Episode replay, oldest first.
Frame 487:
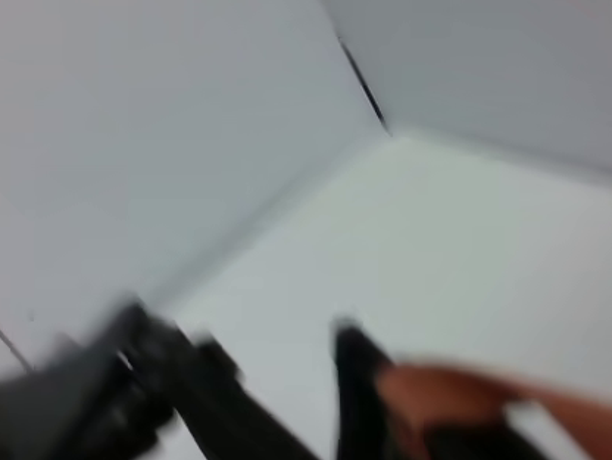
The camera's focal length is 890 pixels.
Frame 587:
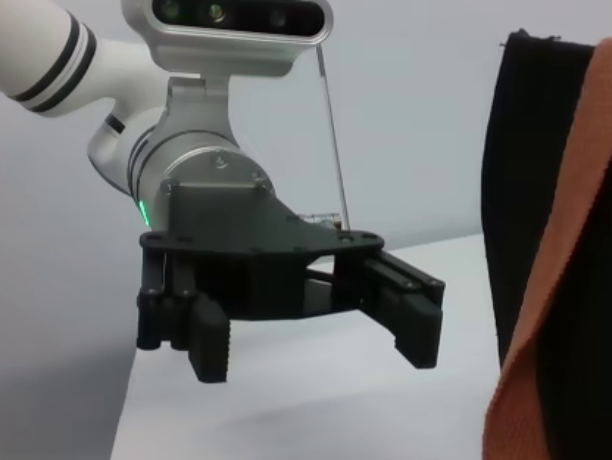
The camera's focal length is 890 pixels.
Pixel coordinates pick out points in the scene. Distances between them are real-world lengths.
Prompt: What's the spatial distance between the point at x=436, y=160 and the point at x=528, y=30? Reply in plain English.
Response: Just about 0.145 m.

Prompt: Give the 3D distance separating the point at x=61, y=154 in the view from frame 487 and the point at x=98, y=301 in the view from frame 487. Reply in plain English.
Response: Looks like 0.139 m.

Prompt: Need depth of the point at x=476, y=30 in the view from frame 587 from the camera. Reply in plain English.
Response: Approximately 0.808 m.

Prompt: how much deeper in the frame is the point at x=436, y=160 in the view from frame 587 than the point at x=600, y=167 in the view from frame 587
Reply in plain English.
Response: Something like 0.587 m.

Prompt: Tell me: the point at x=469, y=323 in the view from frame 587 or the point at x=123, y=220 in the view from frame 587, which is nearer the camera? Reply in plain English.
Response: The closer one is the point at x=469, y=323 in the view from frame 587.

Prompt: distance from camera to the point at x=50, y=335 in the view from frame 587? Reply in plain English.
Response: That's 0.834 m.

